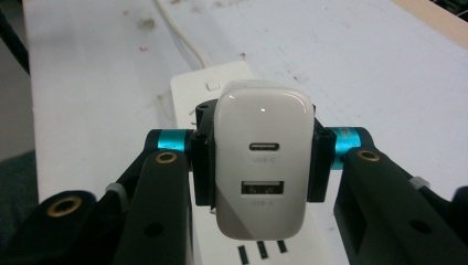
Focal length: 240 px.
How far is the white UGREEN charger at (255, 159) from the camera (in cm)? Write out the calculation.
Physical span ≈ 3.2 cm
Endpoints: (216, 158), (309, 162)
Span in pixels = sqrt((309 - 216)^2 + (162 - 158)^2) = 93 px
Depth = focal length * physical span / span in pixels = 240 * 3.2 / 93 = 8.3 cm
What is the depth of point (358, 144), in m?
0.083
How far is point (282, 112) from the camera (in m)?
0.081
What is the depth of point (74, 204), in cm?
5.7
